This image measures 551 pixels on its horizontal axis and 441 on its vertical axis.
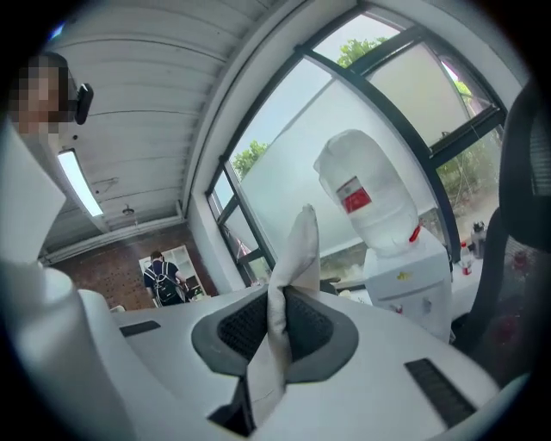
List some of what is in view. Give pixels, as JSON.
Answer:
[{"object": "white fabric", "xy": [295, 250]}]

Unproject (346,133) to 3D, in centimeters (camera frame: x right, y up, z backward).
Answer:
(24.7, 31.5, -38.8)

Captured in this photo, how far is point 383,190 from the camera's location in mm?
343

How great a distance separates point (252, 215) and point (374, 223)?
1468 millimetres

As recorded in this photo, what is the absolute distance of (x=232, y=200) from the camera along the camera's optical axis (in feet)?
6.271

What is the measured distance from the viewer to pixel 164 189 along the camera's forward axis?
6.639ft

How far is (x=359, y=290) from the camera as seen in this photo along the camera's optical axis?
3.090ft

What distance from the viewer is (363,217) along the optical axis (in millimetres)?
416

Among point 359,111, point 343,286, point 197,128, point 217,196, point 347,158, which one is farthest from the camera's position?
point 217,196

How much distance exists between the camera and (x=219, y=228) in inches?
91.28

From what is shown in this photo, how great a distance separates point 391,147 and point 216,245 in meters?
2.578

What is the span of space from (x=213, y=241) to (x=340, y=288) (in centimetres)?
205.6

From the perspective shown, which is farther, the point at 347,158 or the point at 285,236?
the point at 285,236

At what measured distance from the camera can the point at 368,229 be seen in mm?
417

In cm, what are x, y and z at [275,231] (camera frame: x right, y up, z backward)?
(-2.7, -12.4, -154.7)

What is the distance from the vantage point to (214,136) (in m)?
1.417

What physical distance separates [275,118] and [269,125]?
4.04 inches

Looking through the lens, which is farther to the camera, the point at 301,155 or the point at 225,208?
the point at 225,208
